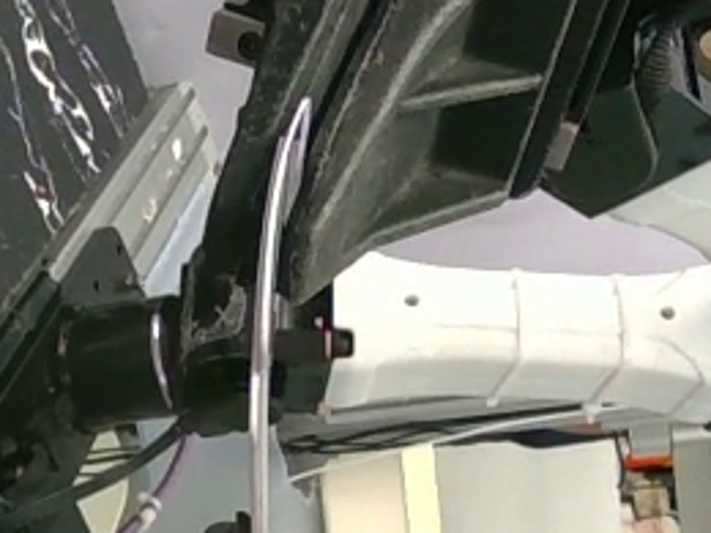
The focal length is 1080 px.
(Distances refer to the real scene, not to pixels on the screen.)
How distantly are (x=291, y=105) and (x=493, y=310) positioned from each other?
1.119ft

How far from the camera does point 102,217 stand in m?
0.624

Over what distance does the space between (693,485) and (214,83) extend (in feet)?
1.610

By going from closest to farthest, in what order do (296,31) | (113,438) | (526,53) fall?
(296,31) → (526,53) → (113,438)

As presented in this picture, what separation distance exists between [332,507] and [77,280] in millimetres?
432

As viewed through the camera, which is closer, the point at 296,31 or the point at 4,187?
the point at 296,31

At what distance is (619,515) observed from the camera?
2745mm

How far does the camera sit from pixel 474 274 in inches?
19.67

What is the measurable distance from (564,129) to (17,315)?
1.198 feet

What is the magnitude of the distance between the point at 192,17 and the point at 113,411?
322mm

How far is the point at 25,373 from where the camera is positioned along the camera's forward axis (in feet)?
1.643

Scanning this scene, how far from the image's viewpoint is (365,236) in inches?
6.90

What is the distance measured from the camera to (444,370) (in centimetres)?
49.1

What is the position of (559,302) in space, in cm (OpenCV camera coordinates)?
(9.1, 1.7, 49.3)

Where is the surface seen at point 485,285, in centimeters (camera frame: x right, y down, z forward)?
(5.8, 1.0, 49.5)

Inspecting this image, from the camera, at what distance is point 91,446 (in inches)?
21.44

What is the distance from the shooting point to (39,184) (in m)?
0.560

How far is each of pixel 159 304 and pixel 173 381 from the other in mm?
41

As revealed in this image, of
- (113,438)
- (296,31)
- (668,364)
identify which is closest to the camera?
(296,31)

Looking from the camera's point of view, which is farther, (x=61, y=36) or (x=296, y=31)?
(x=61, y=36)

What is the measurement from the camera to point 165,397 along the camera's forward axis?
1.679 ft

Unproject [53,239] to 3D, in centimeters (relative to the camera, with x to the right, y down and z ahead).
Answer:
(-16.1, -1.4, 56.6)
